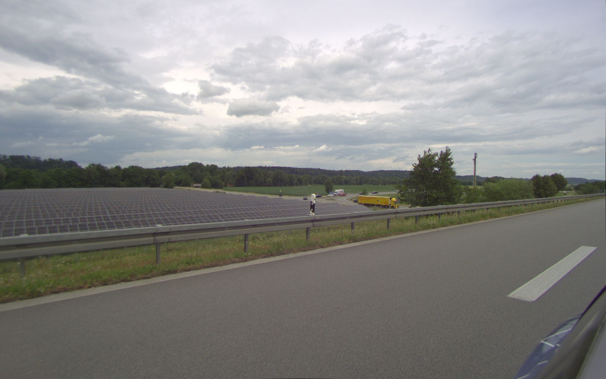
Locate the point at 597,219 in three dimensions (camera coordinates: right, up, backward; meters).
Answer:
(14.34, -1.52, -15.04)

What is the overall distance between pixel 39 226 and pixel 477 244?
176 ft

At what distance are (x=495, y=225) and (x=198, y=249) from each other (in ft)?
132

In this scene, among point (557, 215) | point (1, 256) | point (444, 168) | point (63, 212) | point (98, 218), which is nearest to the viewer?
point (1, 256)

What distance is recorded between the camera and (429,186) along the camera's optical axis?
26740 millimetres

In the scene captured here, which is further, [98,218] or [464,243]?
[98,218]

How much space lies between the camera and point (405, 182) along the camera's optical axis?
27880 millimetres

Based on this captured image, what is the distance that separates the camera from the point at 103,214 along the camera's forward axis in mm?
62999

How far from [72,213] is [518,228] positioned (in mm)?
71892

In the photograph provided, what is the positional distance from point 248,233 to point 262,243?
143ft

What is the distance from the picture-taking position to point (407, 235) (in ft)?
31.3

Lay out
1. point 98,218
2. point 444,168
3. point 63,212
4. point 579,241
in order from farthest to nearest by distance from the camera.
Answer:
point 63,212
point 98,218
point 444,168
point 579,241

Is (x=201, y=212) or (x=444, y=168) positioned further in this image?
(x=201, y=212)

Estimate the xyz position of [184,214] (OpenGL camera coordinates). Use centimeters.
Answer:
(-2360, -565, -6439)

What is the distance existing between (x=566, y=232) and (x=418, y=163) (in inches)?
736

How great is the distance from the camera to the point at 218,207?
79.5m

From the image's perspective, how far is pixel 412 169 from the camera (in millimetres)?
28195

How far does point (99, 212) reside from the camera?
63.4 meters

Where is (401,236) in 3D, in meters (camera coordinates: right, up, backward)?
(3.05, -1.44, -9.33)

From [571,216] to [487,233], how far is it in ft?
32.5

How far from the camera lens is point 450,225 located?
1219 cm

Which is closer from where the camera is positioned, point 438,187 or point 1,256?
point 1,256

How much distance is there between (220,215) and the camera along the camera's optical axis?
60.3 meters
